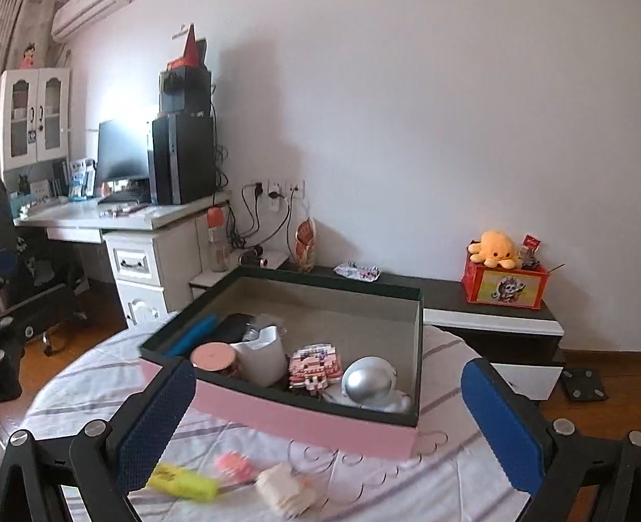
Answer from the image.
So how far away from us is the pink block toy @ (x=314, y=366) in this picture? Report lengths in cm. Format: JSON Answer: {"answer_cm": 29.0}
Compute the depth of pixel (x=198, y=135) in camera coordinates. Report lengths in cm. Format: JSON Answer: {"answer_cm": 120.2}
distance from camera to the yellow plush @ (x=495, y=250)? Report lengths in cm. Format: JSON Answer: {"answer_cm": 104.5}
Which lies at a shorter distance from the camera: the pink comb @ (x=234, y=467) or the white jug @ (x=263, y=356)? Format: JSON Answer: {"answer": "pink comb"}
